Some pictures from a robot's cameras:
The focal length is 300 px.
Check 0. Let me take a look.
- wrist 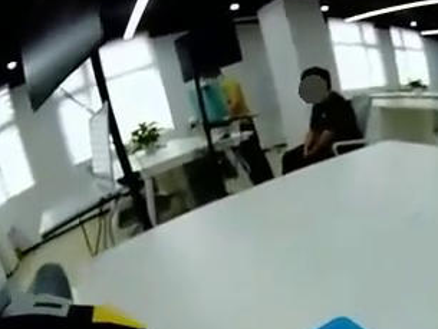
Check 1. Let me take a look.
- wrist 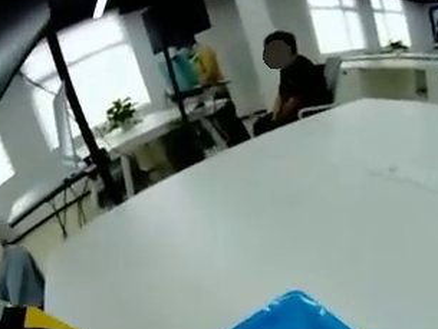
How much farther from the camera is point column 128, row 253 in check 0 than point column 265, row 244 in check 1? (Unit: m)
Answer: 0.281
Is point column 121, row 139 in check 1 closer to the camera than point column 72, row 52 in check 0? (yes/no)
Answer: no
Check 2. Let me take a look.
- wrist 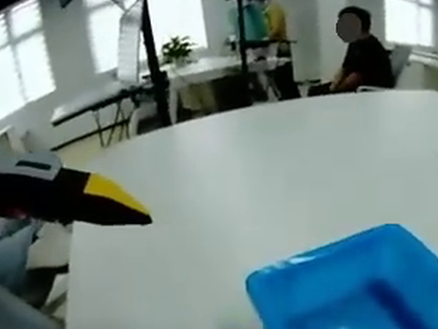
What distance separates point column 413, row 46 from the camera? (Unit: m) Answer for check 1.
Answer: 5.047
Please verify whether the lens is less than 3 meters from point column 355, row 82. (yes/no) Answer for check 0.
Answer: no
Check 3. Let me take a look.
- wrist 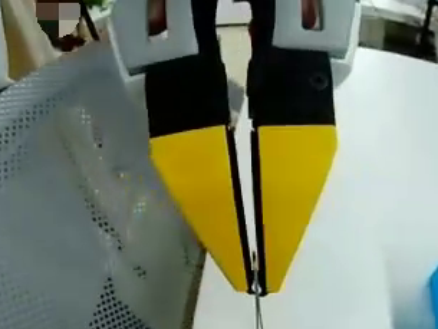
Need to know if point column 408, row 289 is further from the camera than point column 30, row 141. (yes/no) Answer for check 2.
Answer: no
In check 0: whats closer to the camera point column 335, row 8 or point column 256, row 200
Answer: point column 256, row 200
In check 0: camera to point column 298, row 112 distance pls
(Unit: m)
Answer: 3.927
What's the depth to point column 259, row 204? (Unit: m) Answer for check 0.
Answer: 0.718
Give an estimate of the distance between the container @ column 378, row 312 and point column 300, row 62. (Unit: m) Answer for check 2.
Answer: 4.537
